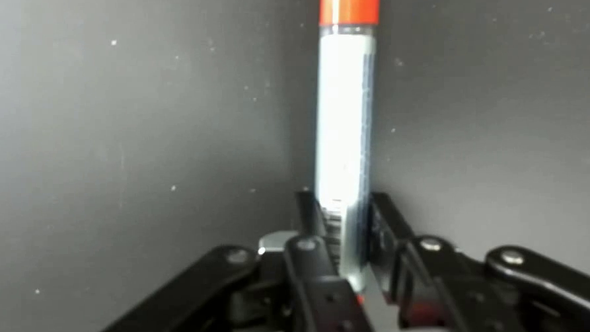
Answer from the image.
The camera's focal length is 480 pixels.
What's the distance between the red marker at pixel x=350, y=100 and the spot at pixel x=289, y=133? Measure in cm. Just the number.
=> 3.4
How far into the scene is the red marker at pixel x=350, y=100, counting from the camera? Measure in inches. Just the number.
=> 6.1
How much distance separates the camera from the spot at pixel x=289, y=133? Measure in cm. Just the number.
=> 18.1
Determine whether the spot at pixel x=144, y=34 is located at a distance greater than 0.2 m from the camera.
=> No.
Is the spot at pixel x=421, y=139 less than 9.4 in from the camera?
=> Yes.
